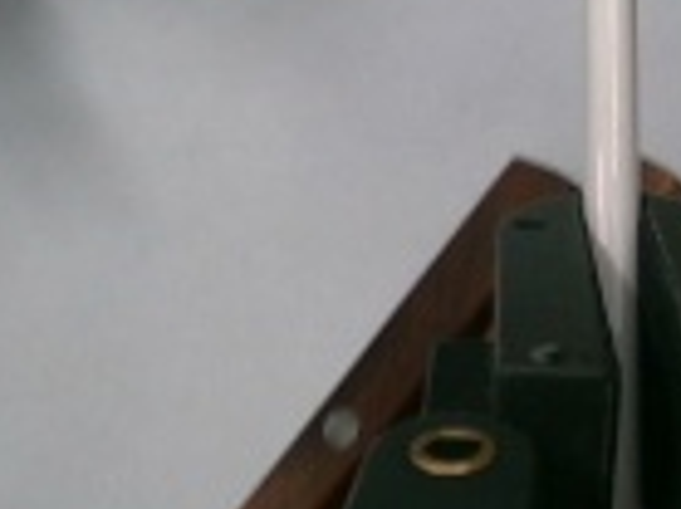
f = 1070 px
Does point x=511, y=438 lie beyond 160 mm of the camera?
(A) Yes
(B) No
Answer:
B
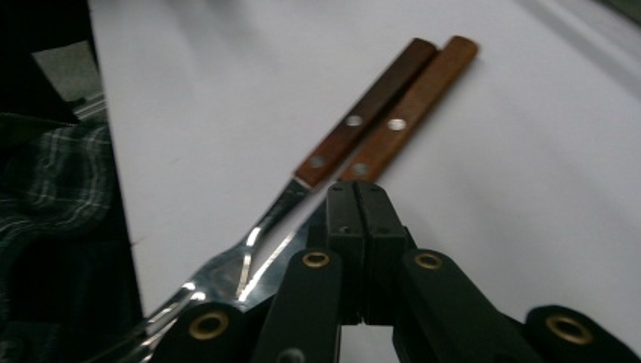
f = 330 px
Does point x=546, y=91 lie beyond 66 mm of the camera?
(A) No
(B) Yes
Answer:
B
